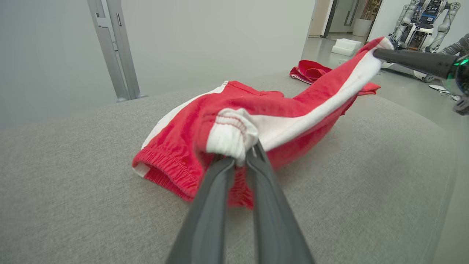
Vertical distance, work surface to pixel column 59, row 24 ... 9.7 cm
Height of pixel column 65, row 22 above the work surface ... 10.0 cm
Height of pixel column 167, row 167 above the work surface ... 3.7 cm
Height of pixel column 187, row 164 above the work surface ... 3.8 cm
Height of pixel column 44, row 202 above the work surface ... 0.0 cm
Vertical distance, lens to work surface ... 17.5 cm
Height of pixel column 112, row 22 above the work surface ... 9.7 cm
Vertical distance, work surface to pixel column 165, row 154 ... 4.0 cm
